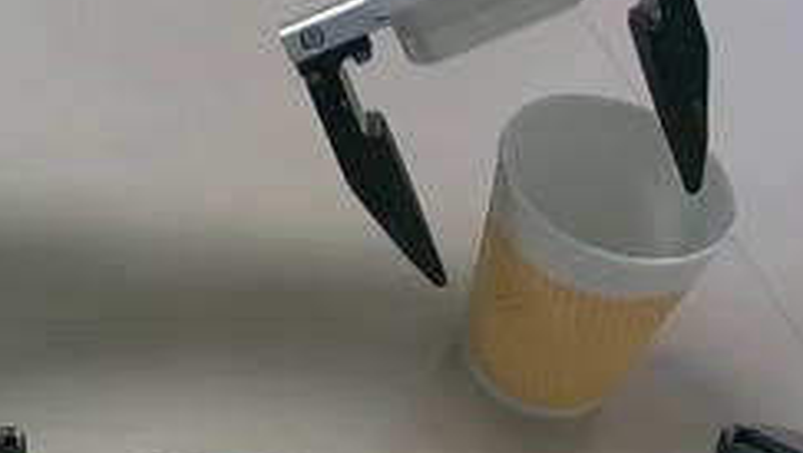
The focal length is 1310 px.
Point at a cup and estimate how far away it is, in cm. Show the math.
Position in the image: (570, 150)
Opposite edges: (495, 203), (665, 317)
Size in the image = √((665 - 495)² + (317 - 203)²) = 205 px
Actual size ≈ 6.1 cm
Distance from the camera = focal length × actual size / size in the image = 1310 × 6.1 / 205 = 39.0 cm
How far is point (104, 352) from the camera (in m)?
0.421
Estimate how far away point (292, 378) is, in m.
0.423
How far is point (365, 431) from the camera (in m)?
0.413
